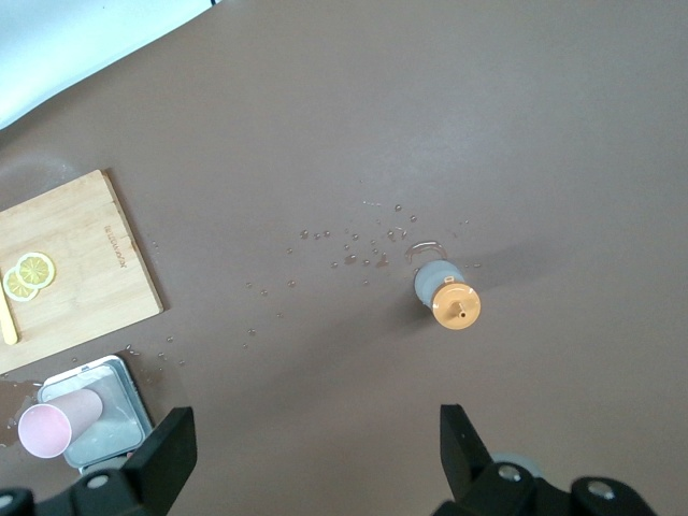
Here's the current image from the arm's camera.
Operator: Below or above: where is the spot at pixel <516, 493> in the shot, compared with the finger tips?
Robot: Below.
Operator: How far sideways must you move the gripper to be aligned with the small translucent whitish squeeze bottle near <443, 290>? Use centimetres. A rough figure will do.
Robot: 12 cm to the right.
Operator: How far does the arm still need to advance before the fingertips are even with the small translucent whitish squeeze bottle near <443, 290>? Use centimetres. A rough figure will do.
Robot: 30 cm.
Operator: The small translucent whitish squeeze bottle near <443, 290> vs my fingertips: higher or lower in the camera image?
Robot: Higher.
